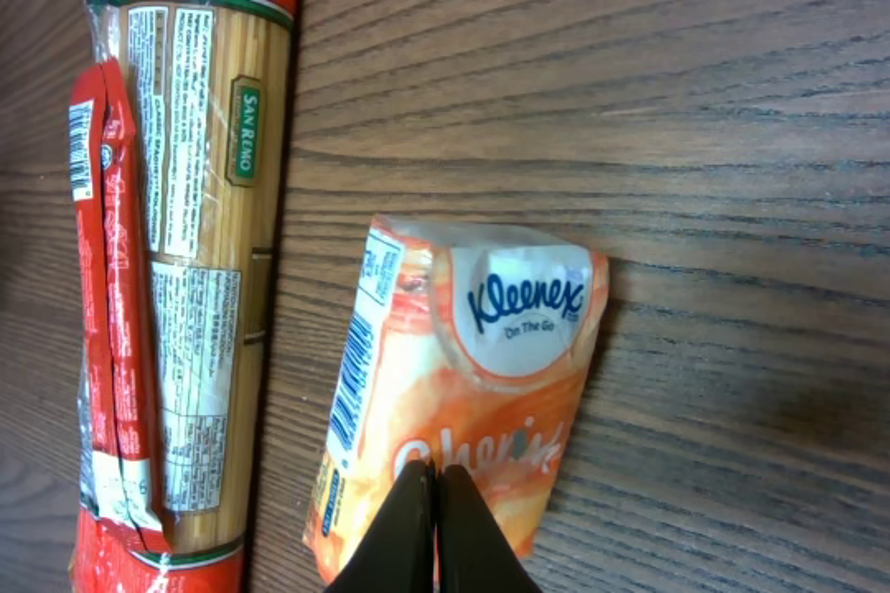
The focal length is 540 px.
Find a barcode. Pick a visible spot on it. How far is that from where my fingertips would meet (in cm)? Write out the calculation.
Where the fingertips would meet: pixel (439, 490), depth ≈ 9.5 cm
Barcode: pixel (79, 112), depth ≈ 17.2 cm
Ahead = object depth − fingertip depth = 17.2 − 9.5 = 7.7 cm
Right of the fingertips ≈ -11.7 cm
Down from the fingertips ≈ -9.4 cm
Total distance = √(ahead² + right² + down²) = √(7.7² + (-11.7)² + (-9.4)²) = 16.9 cm
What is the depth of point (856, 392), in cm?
10.5
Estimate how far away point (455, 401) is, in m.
0.101
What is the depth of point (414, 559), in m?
0.062
